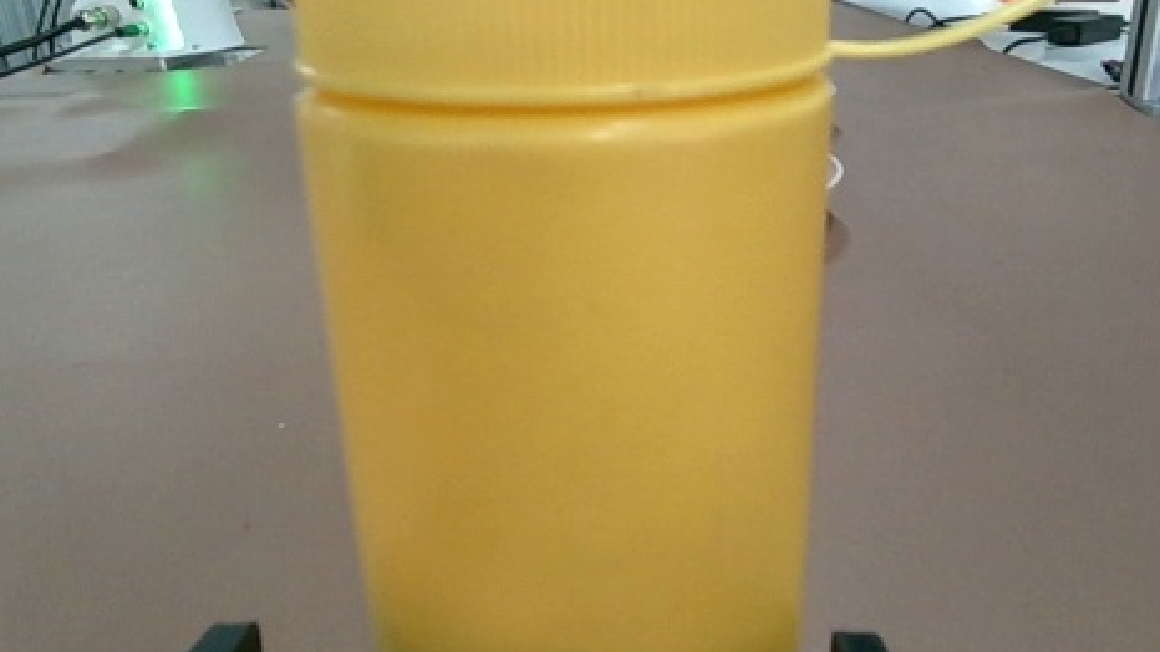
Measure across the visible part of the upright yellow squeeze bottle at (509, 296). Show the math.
Physical size: about 5.6 cm
Opposite edges: (324, 296), (820, 296)
Size in pixels = 820 - 324 = 496 px
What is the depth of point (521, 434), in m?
0.101
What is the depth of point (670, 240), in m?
0.094
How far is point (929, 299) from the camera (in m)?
0.415
